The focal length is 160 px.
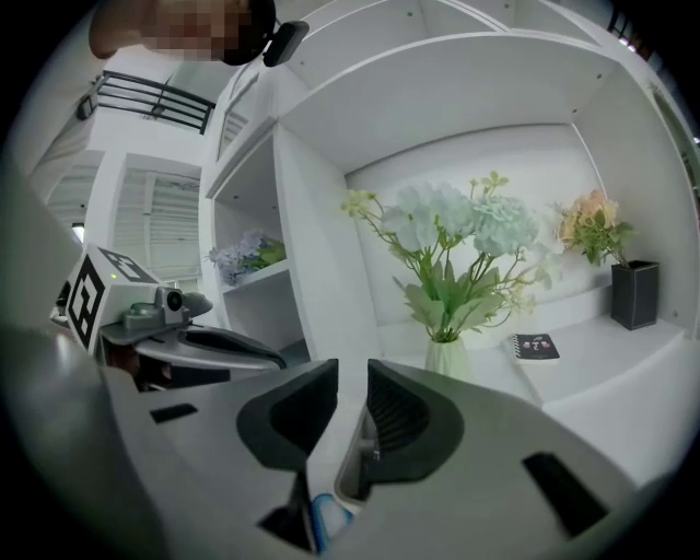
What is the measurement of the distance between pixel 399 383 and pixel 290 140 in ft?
1.175

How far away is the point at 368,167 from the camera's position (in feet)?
1.289

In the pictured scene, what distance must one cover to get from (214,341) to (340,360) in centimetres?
18.4

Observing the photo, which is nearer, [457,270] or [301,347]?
[457,270]

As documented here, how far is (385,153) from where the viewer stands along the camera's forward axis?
35.1 cm

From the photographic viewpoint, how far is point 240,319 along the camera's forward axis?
0.355 metres

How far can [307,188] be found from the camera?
25.5 centimetres

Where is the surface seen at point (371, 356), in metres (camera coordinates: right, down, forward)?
(0.040, 0.172, 0.352)

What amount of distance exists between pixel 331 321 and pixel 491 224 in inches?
9.05

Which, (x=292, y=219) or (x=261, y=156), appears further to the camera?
(x=261, y=156)

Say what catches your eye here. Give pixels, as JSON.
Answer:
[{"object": "small notebook", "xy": [535, 346]}, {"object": "dark pot", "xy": [636, 292]}]

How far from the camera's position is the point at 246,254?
0.302m

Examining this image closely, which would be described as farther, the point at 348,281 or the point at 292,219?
the point at 348,281

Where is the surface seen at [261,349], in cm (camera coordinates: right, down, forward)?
(-7.4, 5.6, 11.7)

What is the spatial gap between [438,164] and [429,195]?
0.348 metres

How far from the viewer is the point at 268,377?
0.070m

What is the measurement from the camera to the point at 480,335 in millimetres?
306

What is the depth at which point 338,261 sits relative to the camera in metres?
0.302
